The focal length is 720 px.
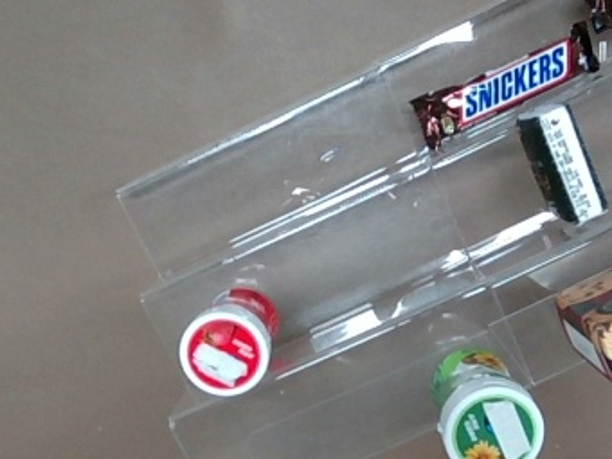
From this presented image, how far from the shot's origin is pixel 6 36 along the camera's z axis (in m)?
0.579

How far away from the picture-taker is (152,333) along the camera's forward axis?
60.3 cm

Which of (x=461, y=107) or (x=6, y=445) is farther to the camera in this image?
(x=6, y=445)

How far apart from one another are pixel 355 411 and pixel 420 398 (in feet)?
0.152

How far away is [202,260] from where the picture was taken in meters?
0.580

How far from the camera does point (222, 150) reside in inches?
22.47

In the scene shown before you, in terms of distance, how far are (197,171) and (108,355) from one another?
174 millimetres

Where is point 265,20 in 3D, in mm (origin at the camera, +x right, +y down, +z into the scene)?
(-30, -157, 564)

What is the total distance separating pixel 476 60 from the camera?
0.551m

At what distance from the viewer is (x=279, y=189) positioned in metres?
0.570

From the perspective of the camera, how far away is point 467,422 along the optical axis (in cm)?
35.3

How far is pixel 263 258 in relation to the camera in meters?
0.575

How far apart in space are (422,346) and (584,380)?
189 millimetres

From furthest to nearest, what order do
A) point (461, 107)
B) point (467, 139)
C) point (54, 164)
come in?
point (54, 164) > point (467, 139) > point (461, 107)

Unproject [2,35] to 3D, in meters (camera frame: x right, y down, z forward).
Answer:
(-0.227, -0.145, 0.580)

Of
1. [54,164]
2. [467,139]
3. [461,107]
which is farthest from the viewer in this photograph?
[54,164]

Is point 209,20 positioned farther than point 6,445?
No

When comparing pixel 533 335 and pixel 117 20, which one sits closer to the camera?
pixel 533 335

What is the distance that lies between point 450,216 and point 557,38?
0.497 feet

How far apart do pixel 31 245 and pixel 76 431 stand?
0.162 metres

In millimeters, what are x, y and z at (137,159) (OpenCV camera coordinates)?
(-131, -54, 581)

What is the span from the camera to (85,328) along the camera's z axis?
60.4cm
